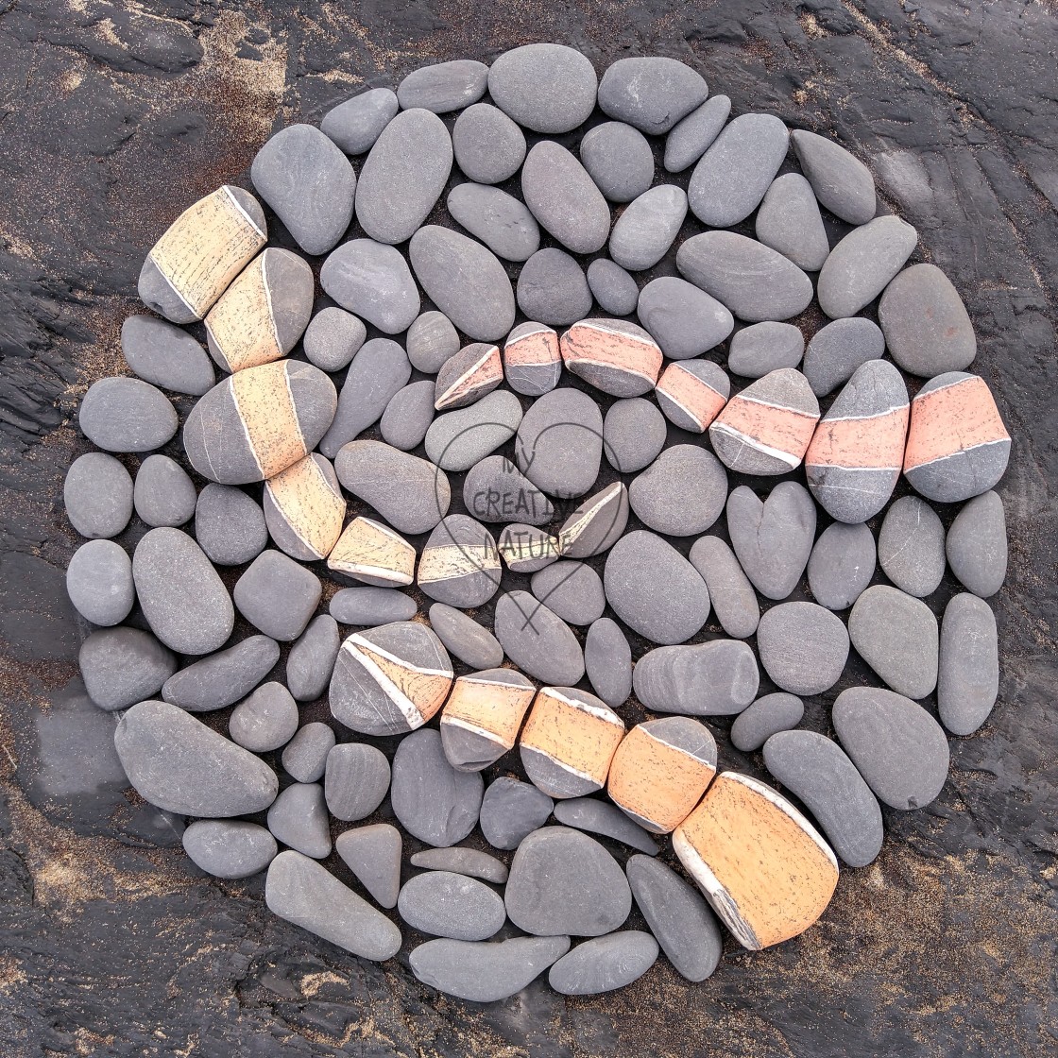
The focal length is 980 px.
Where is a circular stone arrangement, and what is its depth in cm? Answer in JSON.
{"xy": [538, 525], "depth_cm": 56.5}
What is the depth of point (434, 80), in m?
0.57
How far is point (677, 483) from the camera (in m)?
0.56
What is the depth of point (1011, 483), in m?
0.57
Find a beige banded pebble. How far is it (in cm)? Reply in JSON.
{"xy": [757, 861], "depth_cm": 53.9}
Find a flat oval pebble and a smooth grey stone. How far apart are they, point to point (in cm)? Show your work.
Flat oval pebble: pixel (191, 765), depth ~ 54.3 cm
Smooth grey stone: pixel (485, 966), depth ~ 54.0 cm
Offset across the image ~ 19.7 cm
Depth offset = 54.3 - 54.0 = 0.3 cm
Distance = sqrt(offset across the image**2 + depth offset**2) = sqrt(19.7**2 + 0.3**2) = 19.7 cm
